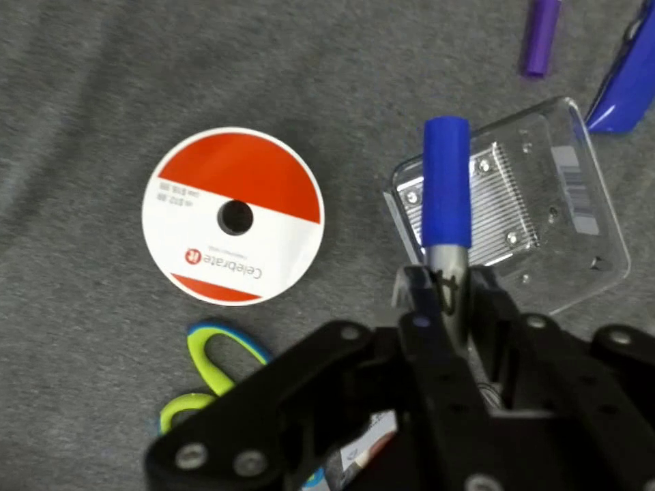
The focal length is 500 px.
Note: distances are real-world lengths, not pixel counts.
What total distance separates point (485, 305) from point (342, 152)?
0.605 ft

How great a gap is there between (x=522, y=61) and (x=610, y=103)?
0.060 meters

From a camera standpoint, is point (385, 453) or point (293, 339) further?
point (293, 339)

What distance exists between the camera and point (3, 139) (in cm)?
29.5

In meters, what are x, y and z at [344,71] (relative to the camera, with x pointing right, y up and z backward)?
(0.011, 0.105, -0.302)

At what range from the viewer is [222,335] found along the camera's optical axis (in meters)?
0.310

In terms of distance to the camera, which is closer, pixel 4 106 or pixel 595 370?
pixel 595 370

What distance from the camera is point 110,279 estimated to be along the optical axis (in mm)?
306

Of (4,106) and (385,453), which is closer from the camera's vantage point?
(385,453)

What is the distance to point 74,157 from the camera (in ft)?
0.978

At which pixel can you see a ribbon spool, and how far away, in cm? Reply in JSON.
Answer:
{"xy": [281, 252], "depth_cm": 28.4}

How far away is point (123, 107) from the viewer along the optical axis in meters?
0.297

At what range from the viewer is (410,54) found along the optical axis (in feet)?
0.992

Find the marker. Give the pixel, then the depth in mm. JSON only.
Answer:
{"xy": [446, 183], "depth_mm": 169}

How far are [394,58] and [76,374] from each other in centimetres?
26.8

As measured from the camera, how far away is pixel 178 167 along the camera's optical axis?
0.277 metres

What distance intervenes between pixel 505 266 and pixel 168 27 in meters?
0.248

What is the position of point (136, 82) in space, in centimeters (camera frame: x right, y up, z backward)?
(-10.9, 9.3, -29.6)

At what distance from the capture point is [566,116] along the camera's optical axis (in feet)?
0.777

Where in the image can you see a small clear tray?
(540,205)
